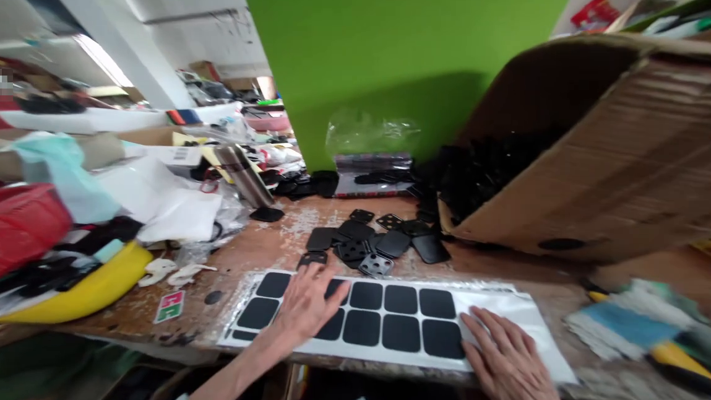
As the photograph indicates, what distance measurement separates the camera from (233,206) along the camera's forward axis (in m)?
0.56

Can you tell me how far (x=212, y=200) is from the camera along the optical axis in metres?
0.54

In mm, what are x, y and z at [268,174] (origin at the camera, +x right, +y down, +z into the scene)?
(-324, -124, 729)

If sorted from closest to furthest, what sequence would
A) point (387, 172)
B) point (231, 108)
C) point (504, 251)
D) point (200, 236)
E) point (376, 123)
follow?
1. point (504, 251)
2. point (200, 236)
3. point (376, 123)
4. point (387, 172)
5. point (231, 108)

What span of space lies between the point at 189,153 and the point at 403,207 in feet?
2.02

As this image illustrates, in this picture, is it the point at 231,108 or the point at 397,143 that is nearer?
the point at 397,143

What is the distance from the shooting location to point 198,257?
42.1 centimetres

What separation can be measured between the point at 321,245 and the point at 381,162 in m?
0.39

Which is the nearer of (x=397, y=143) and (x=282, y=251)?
(x=282, y=251)

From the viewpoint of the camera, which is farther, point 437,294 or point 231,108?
point 231,108

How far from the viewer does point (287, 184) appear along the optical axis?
2.222ft

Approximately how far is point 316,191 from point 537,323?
1.942 ft

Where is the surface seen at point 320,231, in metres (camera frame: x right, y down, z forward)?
(-0.084, 0.101, 0.468)

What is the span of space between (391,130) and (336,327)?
1.968 feet

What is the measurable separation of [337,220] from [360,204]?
0.10m

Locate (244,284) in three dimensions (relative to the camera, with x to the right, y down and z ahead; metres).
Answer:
(-0.214, 0.216, 0.365)

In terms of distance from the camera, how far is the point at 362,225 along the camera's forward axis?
18.89 inches

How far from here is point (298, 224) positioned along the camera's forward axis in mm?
517

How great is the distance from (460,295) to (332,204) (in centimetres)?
41.9

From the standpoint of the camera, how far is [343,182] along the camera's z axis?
2.068 feet

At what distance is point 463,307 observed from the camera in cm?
29.9

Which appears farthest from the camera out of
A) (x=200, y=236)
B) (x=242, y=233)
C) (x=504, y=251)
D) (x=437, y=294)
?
(x=242, y=233)

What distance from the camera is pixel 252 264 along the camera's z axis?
1.347 feet
